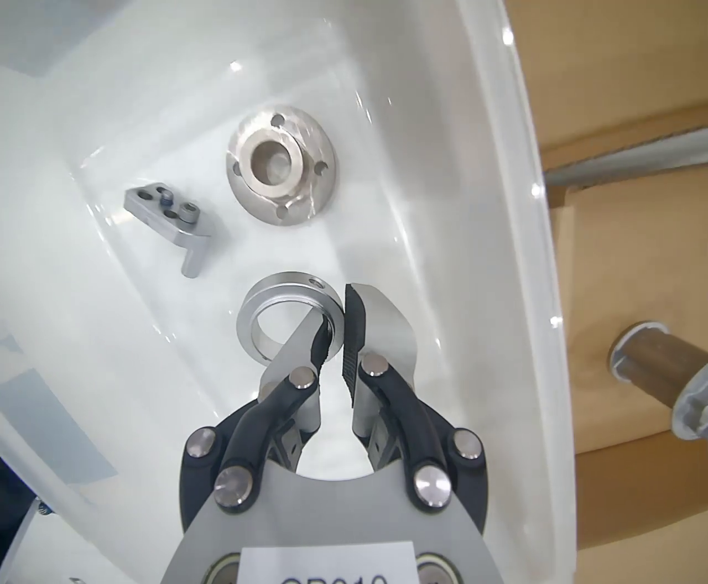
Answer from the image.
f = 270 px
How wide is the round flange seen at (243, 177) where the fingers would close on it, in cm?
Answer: Around 6 cm across.
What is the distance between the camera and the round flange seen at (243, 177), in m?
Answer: The depth is 0.13 m.
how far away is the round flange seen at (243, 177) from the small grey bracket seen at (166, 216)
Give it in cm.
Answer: Looks like 5 cm.
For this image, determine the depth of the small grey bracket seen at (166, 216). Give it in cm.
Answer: About 14 cm.
